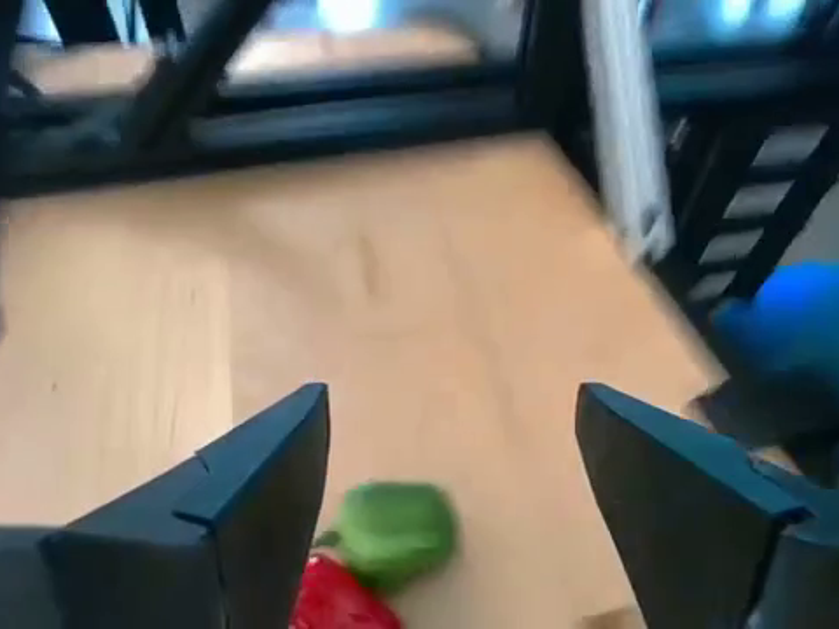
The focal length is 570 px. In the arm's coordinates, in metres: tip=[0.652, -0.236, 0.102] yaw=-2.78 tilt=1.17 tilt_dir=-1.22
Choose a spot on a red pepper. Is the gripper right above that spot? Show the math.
Red pepper: at (336, 603)
Spot straight below the gripper: (437, 569)
Gap right in the image ≈ -0.028 m
Gap up in the image ≈ -0.011 m
Image right, in the arm's axes = (cos(yaw), sin(yaw)) = (cos(-2.78), sin(-2.78)) = (-0.935, -0.354)
Image up, in the arm's axes = (-sin(yaw), cos(yaw)) = (0.354, -0.935)
Move = gap right · image right + gap up · image up = -0.028 · (-0.935, -0.354) + (-0.011) · (0.354, -0.935) = (0.022, 0.020) m
Target = tip + move = (0.652, -0.236) + (0.022, 0.020) = (0.674, -0.216) m
Length of the move = √(0.022² + 0.020²) = 0.030 m
Lined up (within 0.02 m)? 0.030 ≥ 0.02, so no
